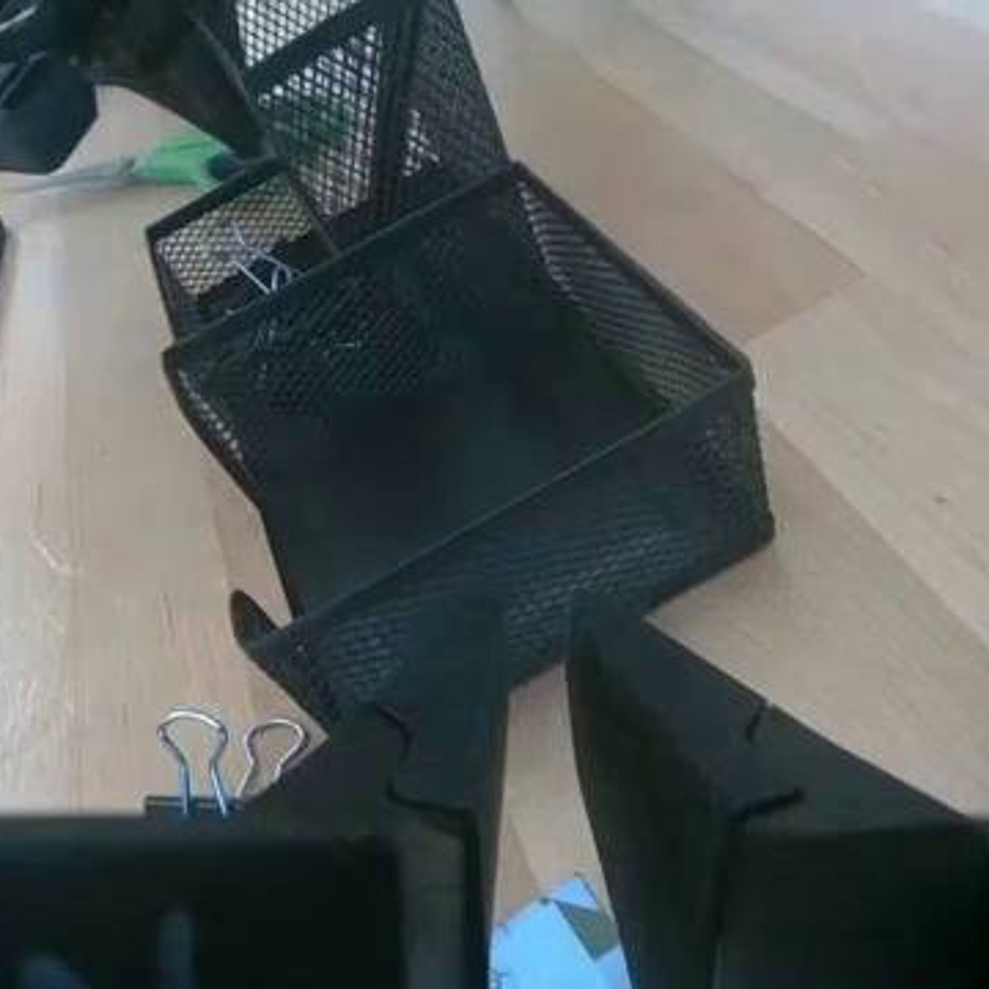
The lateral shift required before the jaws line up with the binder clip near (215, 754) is 7 cm left.
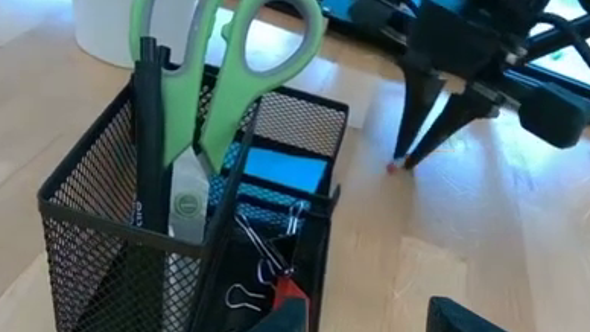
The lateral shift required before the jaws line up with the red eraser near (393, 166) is 6 cm right.
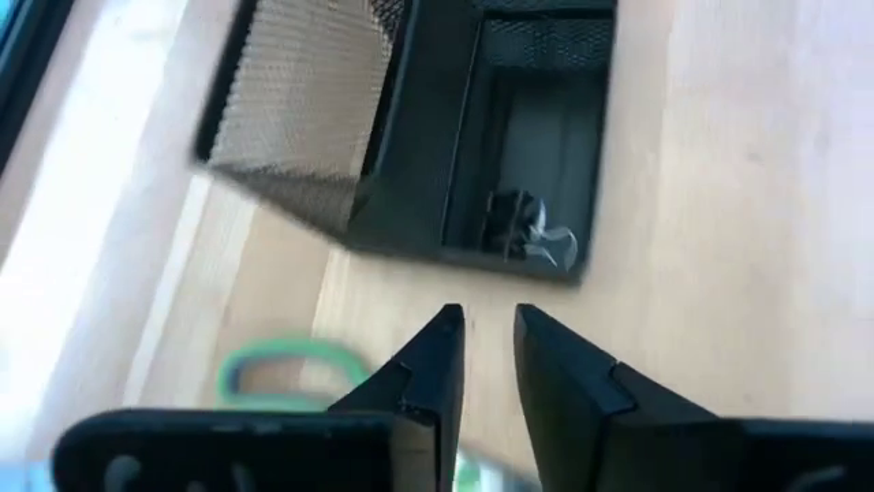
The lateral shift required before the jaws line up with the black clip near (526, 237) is 3 cm right.
